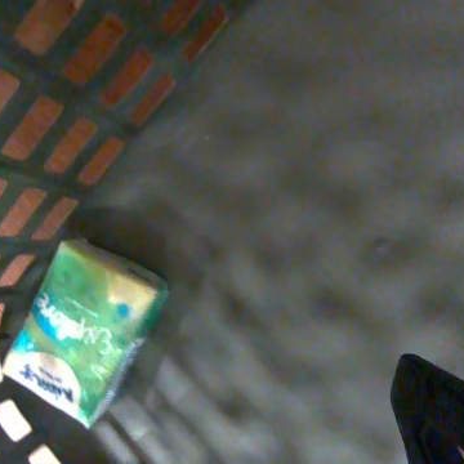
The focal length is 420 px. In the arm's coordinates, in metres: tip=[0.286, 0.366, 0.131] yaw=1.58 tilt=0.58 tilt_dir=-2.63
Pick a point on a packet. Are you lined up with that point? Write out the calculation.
Packet: at (101, 297)
Going straight down, the gripper lands at: (256, 316)
Offset right in the image ≈ -0.065 m
Offset up in the image ≈ 0.009 m
Image right, in the arm's axes = (cos(yaw), sin(yaw)) = (cos(1.58), sin(1.58)) = (-0.009, 1.000)
Image up, in the arm's axes = (-sin(yaw), cos(yaw)) = (-1.000, -0.009)
Move = offset right * image right + offset up * image up = -0.065 * (-0.009, 1.000) + 0.009 * (-1.000, -0.009) = (-0.008, -0.065) m
Target = tip + move = (0.286, 0.366) + (-0.008, -0.065) = (0.278, 0.301) m
Distance to move = sqrt((-0.008)^2 + (-0.065)^2) = 0.065 m
Lined up (within 0.02 m)? 0.065 >= 0.02, so no
